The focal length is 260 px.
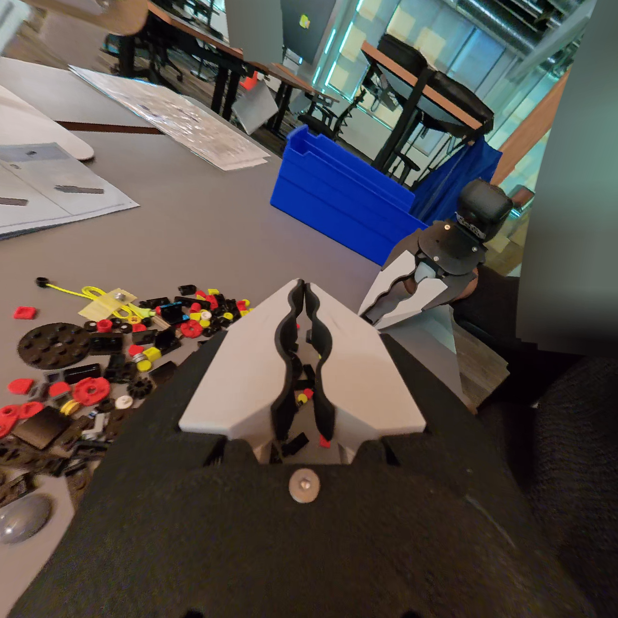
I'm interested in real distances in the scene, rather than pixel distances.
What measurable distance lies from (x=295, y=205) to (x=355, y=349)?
1.272 ft

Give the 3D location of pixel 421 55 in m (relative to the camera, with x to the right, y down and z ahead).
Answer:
(0.550, -1.241, 1.271)

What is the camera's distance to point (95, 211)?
0.796 ft

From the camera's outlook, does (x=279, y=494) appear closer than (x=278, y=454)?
Yes

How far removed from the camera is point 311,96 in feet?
12.030

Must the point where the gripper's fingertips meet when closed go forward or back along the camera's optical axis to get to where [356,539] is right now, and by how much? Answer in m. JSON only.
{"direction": "back", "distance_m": 0.109}

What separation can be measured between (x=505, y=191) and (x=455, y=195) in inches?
147.37

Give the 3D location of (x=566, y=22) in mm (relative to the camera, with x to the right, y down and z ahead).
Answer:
(3033, -3382, 3056)

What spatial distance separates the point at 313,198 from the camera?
1.360 feet

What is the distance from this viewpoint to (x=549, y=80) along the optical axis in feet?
12.969

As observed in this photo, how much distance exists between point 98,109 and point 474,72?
6.892 meters

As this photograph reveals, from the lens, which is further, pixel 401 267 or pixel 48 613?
pixel 401 267

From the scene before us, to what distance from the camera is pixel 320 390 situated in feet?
0.252

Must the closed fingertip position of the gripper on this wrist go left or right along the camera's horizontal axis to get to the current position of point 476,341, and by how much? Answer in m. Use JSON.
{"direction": "right", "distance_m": 1.485}

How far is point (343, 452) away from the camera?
19.3cm

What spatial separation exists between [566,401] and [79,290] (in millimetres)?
427

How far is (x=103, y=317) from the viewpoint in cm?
18.0

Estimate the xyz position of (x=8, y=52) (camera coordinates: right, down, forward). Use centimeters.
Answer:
(-199.5, -170.2, 171.9)

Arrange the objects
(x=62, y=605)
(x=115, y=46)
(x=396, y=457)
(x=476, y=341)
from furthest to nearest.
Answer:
(x=115, y=46) → (x=476, y=341) → (x=396, y=457) → (x=62, y=605)

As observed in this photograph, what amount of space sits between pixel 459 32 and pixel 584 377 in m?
7.059

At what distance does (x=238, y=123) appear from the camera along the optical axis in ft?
9.959

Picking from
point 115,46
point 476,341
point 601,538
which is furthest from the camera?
point 115,46

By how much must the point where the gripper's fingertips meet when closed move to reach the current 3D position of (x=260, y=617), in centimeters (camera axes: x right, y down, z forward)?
(-0.7, 5.8, -11.6)

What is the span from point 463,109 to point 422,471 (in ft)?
5.759

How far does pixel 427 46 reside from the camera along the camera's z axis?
485.8cm

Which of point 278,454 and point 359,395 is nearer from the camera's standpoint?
point 359,395

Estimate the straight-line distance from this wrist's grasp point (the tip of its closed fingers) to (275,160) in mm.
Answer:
574
